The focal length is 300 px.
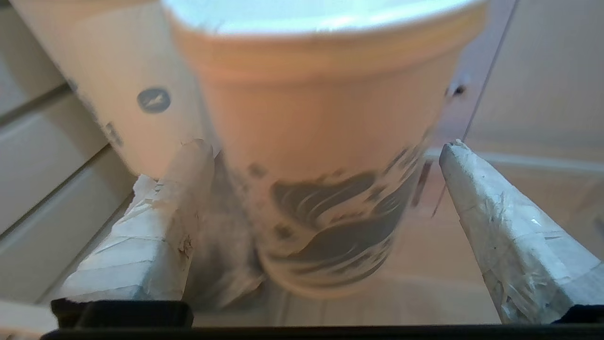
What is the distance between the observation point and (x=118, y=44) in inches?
5.52

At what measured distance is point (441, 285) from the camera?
249 millimetres

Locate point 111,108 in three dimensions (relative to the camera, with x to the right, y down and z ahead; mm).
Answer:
(-105, -34, 166)

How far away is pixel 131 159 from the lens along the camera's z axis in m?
0.20

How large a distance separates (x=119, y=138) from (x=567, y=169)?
0.32m

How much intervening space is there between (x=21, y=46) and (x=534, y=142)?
0.34 metres

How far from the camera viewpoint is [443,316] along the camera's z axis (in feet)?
0.77

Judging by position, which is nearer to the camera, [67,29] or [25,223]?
[67,29]

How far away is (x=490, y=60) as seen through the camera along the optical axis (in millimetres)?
197

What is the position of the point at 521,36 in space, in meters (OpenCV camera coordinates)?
(0.133, -0.082, 0.186)

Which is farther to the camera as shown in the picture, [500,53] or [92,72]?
[500,53]

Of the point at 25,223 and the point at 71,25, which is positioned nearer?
the point at 71,25

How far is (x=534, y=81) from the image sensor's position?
0.663 ft

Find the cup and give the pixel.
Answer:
[326,189]

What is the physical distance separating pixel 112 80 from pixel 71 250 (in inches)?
5.27

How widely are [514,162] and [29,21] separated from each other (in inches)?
12.34

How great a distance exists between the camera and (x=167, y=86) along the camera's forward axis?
16.2 cm

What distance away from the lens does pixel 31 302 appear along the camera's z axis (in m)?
0.19
